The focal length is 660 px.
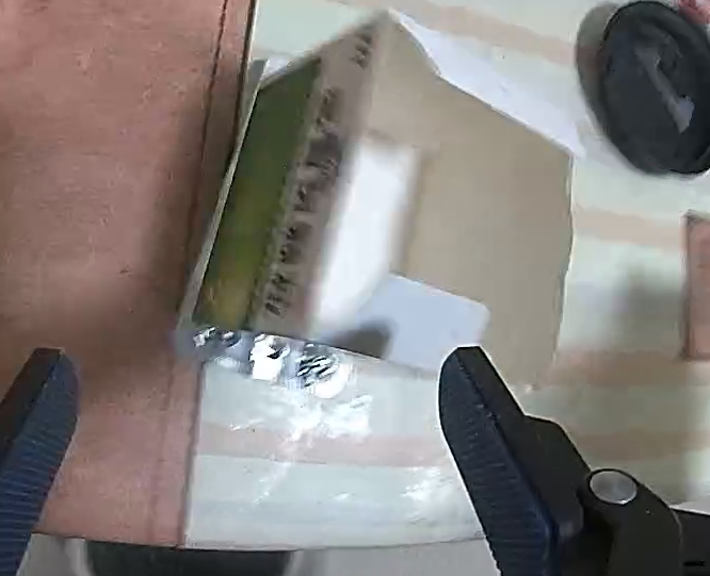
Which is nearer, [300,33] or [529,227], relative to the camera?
[529,227]

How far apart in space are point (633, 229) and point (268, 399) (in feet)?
0.615

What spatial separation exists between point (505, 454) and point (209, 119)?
0.588 feet

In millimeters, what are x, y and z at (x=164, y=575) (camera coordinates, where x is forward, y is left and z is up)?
(753, 225, -373)

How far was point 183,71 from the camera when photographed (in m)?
0.226

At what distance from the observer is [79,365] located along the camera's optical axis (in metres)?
0.208

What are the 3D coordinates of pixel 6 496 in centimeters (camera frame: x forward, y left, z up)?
(7.5, 4.4, -2.9)

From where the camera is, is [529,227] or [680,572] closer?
[680,572]

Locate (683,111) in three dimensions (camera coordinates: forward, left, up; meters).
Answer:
(0.304, -0.175, 0.084)

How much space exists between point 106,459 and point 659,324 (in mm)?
251

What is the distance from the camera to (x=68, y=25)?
0.211 metres

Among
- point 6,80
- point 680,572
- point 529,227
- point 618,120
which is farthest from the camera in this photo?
point 618,120

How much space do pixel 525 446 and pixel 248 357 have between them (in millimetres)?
153

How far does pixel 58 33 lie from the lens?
209 millimetres

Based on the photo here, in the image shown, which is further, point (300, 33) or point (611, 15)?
point (611, 15)

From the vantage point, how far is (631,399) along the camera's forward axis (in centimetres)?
28.8

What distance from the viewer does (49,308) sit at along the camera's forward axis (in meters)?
0.205

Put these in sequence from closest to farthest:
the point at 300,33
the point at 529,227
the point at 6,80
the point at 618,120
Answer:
the point at 529,227 < the point at 6,80 < the point at 300,33 < the point at 618,120

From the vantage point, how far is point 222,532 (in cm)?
22.2

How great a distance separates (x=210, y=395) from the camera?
223 mm

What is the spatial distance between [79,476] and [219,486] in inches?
1.92

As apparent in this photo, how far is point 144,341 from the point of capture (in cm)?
21.6
